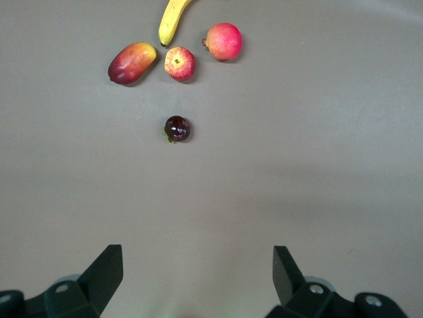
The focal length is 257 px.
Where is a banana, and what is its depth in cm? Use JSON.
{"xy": [171, 20], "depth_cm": 57.0}
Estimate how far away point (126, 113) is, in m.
0.64
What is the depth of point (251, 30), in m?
0.59
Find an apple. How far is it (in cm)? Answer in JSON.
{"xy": [179, 63], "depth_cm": 55.2}
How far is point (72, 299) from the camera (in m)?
0.10
